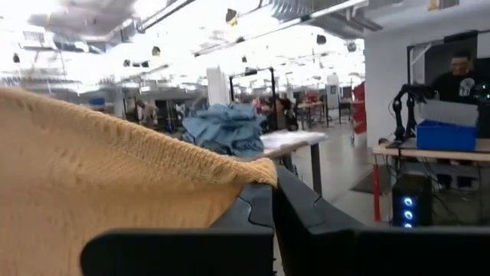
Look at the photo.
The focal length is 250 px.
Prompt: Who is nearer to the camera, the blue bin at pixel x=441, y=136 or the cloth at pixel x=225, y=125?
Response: The cloth

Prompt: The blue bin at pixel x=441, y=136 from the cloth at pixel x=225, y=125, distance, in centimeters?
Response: 225.1 centimeters

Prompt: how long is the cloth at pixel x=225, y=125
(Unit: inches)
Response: 21.7 inches

